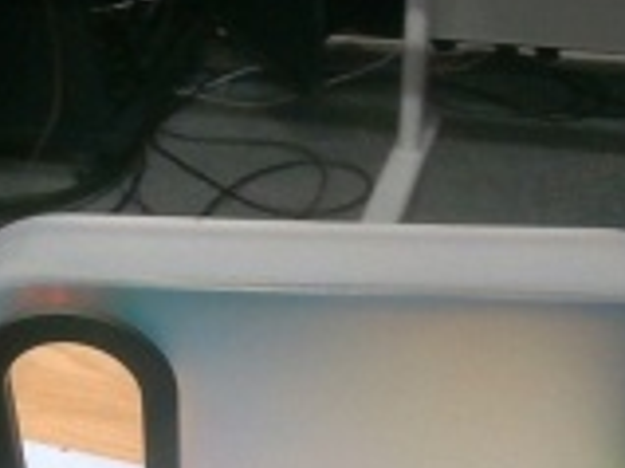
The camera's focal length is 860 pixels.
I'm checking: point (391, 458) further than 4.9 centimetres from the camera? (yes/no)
yes
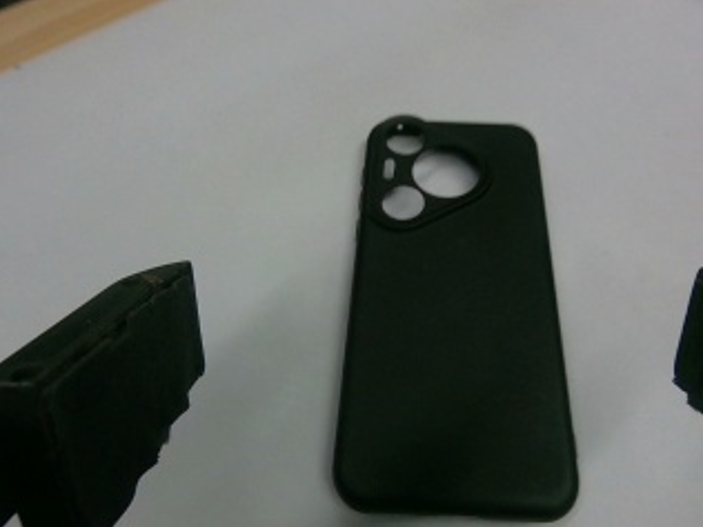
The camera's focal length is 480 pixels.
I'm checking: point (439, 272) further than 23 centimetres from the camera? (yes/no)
no
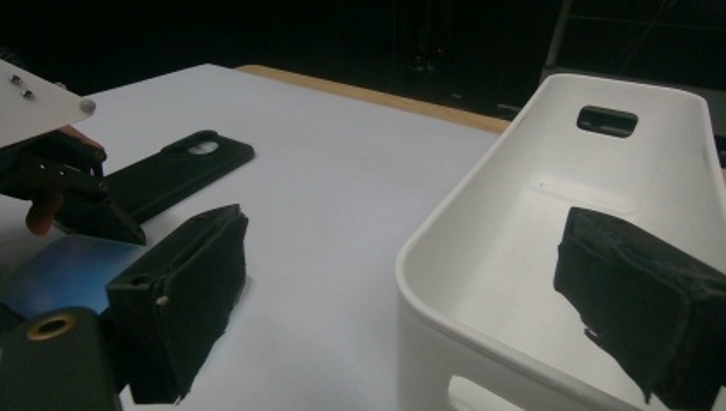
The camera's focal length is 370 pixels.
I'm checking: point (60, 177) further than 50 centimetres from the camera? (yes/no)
no
